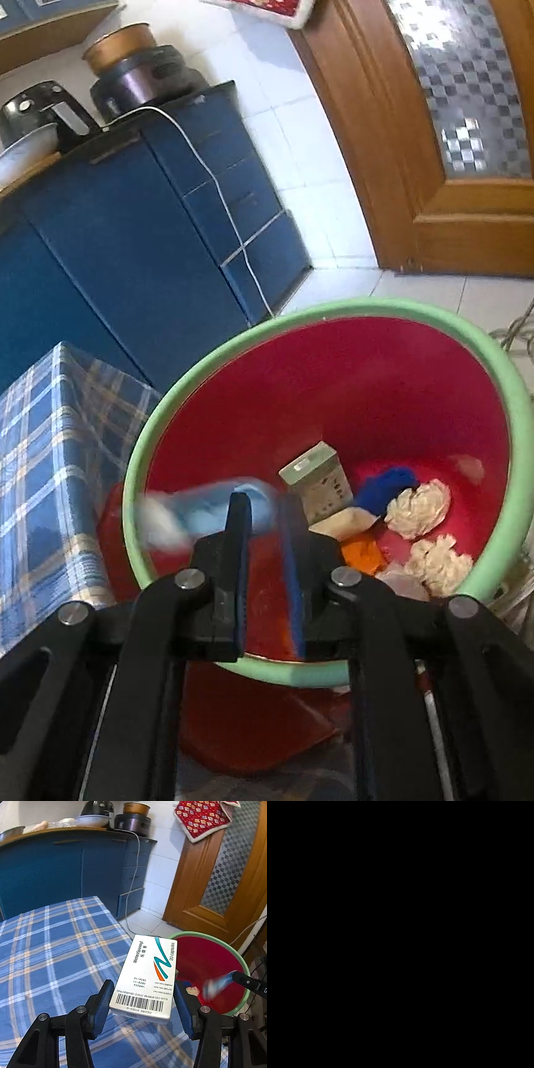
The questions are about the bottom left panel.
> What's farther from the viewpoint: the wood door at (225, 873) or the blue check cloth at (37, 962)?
The wood door is farther.
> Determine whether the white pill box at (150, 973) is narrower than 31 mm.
No
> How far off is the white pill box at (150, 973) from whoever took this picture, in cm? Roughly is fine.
Approximately 12 cm.
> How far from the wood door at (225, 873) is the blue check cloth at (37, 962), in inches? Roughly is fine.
I get 49 in.
